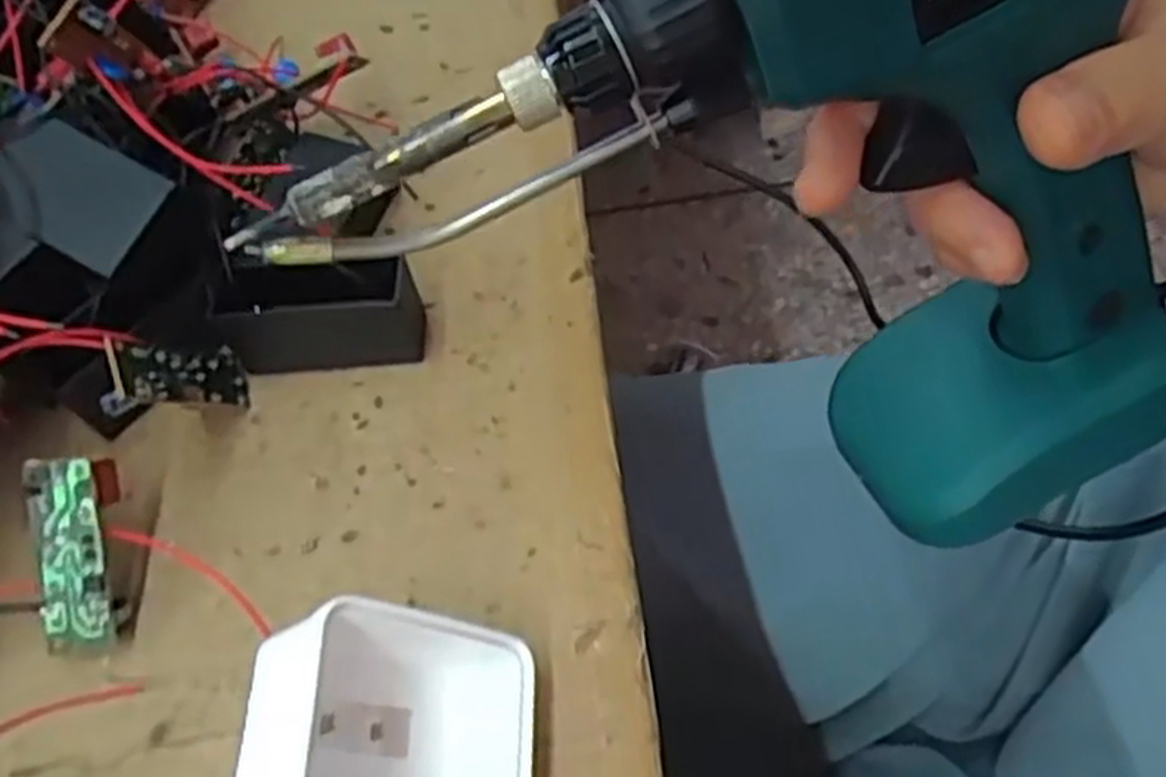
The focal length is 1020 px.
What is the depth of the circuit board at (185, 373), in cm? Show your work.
Opposite edges: (103, 397), (249, 390)
Physical span ~ 3.7 cm
Span in the image = sqrt((249 - 103)**2 + (397 - 390)**2) = 146 px
Depth = focal length * physical span / span in the image = 1020 * 3.7 / 146 = 25.8 cm
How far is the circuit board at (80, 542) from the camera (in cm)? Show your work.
Opposite edges: (68, 458), (79, 650)
Physical span ~ 4.5 cm
Span in the image = sqrt((79 - 68)**2 + (650 - 458)**2) = 192 px
Depth = focal length * physical span / span in the image = 1020 * 4.5 / 192 = 23.9 cm
